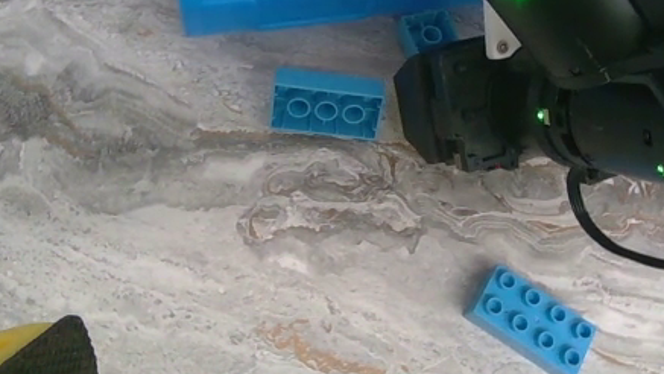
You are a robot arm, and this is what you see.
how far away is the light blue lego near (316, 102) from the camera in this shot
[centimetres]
34cm
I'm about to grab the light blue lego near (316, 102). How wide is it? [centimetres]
4cm
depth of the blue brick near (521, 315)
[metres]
0.32m
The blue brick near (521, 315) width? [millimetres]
35mm
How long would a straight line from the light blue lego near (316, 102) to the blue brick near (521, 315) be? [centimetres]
16cm
